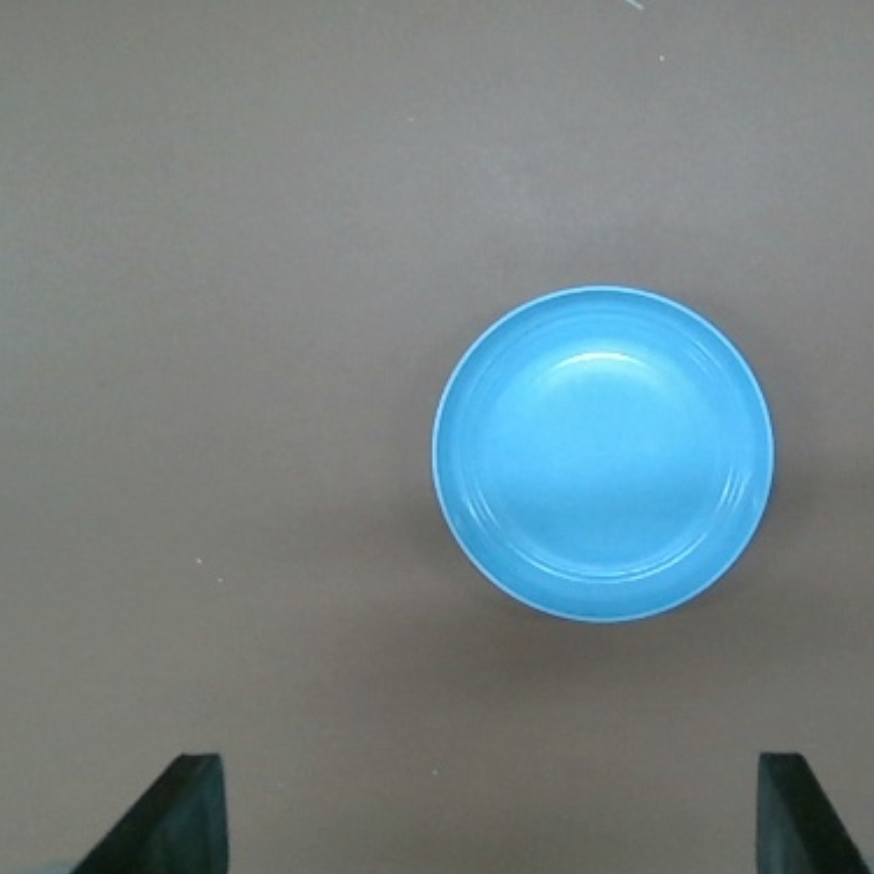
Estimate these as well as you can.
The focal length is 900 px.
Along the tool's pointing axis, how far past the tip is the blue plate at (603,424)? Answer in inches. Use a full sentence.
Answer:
The gripper's remaining advance to be level with the blue plate at (603,424) is 15.0in.
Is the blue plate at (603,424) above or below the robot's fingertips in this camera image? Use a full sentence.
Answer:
The blue plate at (603,424) appears above the robot's fingertips in the camera image.
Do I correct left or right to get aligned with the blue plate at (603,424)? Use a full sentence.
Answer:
With respect to the fingers, the blue plate at (603,424) is located on the right.
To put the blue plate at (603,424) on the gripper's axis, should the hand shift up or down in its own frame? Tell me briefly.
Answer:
You'd move up.
